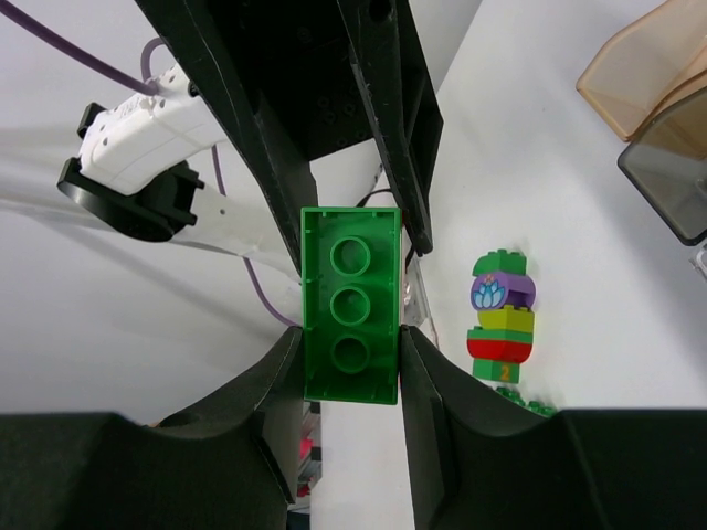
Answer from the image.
If the photo were cut along a vertical line running between the long green lego near (351,265) and the green brick near (492,370), which piece would hold the green brick near (492,370), the left or right one?
right
In which direction, leftward or rightward from the camera, would a sideways sweep of the long green lego near (351,265) bring it into contact with the green brick near (492,370)?
rightward
